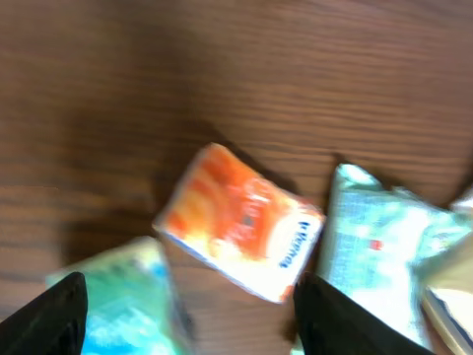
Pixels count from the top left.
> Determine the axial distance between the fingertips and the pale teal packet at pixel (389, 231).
77 mm
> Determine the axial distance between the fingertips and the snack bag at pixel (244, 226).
67 mm
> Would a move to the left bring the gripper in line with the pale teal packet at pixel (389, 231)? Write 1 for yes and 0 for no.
0
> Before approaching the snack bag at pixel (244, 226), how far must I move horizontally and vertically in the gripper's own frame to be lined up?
Right 29 mm; down 23 mm
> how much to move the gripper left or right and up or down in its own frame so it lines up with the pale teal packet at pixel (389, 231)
Right 113 mm; down 33 mm
